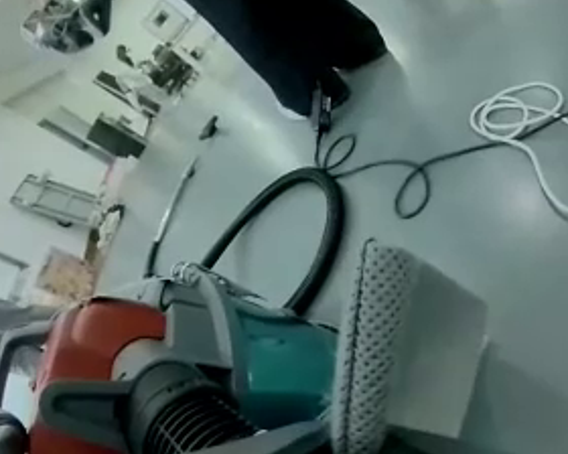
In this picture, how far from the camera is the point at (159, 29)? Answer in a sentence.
The distance from the camera to the point at (159, 29) is 3.30 m.

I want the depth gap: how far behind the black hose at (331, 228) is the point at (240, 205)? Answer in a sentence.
The range offset of the point at (240, 205) beyond the black hose at (331, 228) is 0.40 m.

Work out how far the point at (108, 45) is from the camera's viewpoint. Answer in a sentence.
The camera's distance to the point at (108, 45) comes out to 4.24 m.

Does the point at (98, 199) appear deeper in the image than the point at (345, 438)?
Yes.

